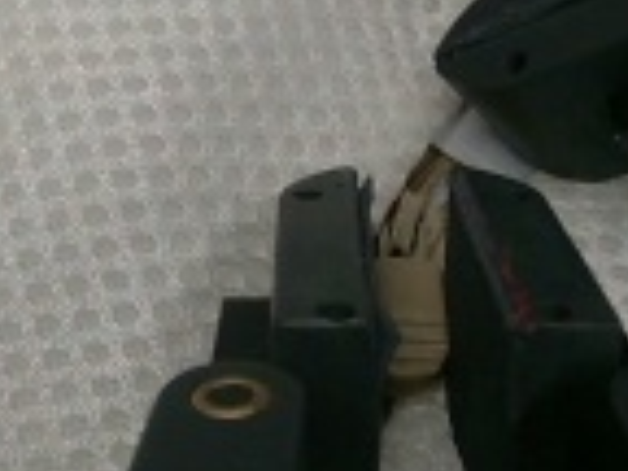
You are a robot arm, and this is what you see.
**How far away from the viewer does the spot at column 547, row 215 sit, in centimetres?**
8.8 cm

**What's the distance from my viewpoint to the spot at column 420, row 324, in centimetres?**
10.1 cm

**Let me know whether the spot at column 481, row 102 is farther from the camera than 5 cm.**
Yes

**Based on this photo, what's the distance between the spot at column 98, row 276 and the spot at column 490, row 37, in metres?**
0.056 m

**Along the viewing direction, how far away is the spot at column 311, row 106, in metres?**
0.124 m

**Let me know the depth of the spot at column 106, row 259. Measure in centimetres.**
11.6 cm

